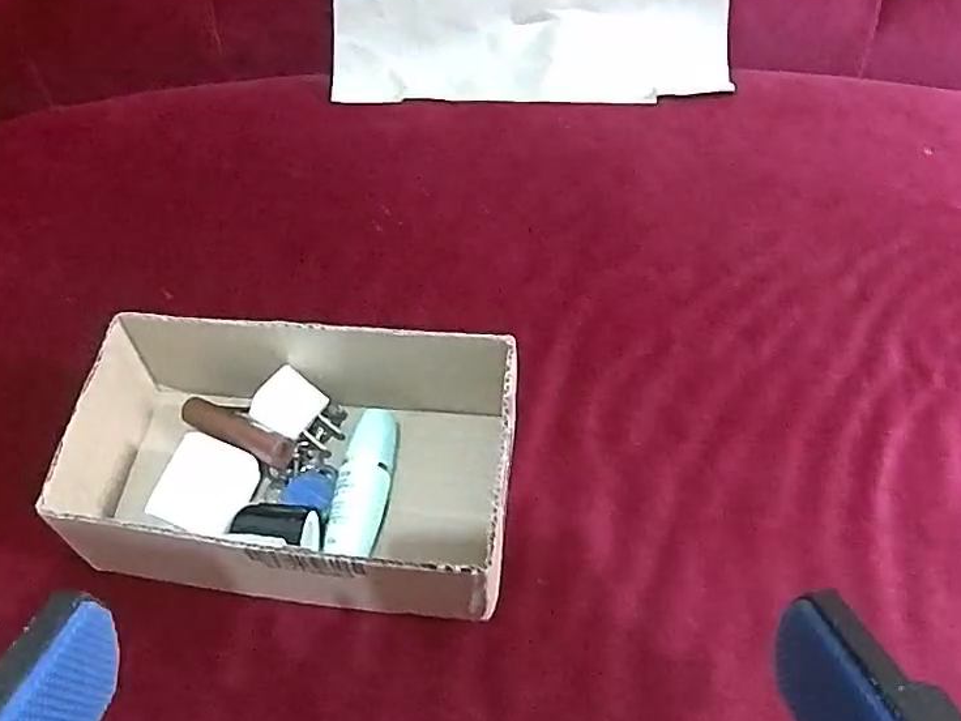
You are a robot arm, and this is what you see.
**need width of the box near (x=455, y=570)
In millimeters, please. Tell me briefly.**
I'd put it at 134mm.

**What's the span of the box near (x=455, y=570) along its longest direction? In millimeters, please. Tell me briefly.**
around 224mm

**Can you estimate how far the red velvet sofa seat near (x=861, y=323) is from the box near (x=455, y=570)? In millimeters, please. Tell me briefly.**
My estimate is 295mm.

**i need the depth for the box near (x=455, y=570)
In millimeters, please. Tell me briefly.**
Depth: 314mm.

